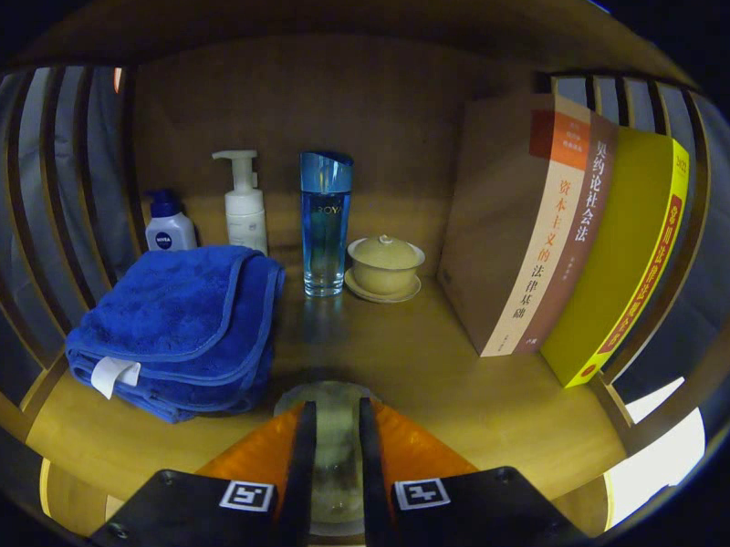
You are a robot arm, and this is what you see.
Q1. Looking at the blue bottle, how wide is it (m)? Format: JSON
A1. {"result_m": 0.047}

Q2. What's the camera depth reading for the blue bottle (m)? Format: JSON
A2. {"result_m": 0.267}

